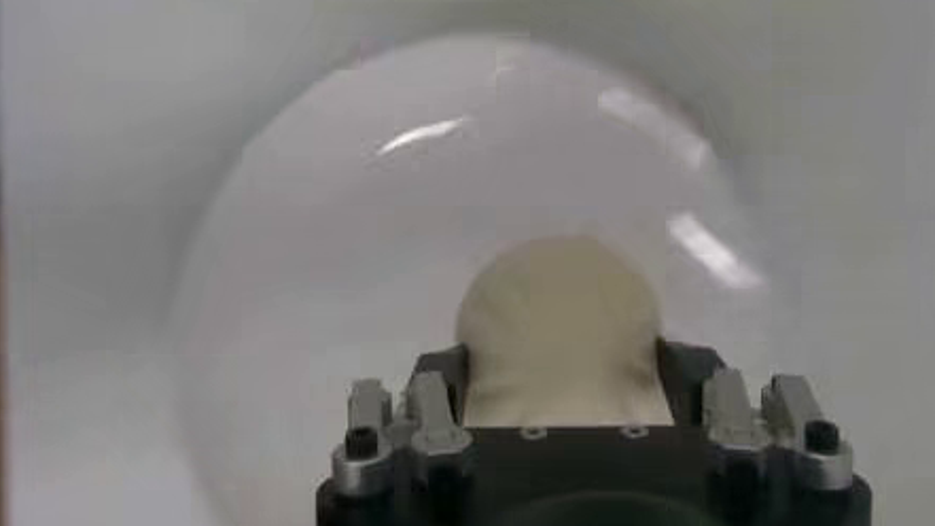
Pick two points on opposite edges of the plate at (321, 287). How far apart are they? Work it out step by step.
Physical size: about 29.8 cm
Edges: (181, 387), (711, 154)
Apparent size = sqrt((711 - 181)^2 + (387 - 154)^2) = 579 px
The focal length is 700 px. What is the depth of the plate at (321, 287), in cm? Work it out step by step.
Distance from the camera = focal length * physical size / apparent size = 700 * 29.8 / 579 = 36.0 cm
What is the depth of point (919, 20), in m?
0.468
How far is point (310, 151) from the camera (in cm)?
34.6
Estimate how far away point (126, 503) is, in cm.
33.5
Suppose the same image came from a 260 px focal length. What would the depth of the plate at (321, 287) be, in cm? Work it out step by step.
Distance from the camera = focal length * physical size / apparent size = 260 * 29.8 / 579 = 13.4 cm
